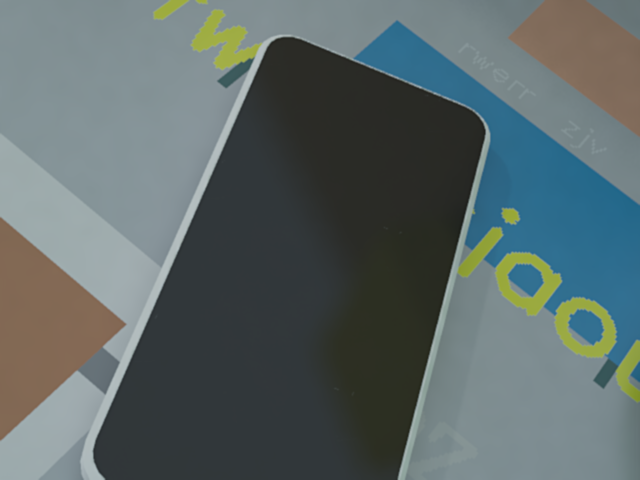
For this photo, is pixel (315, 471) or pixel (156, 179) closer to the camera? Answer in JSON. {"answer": "pixel (315, 471)"}
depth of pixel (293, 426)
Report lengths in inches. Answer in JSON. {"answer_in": 10.7}
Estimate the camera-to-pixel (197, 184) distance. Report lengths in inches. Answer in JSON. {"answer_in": 12.2}
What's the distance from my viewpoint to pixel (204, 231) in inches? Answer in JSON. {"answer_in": 11.6}
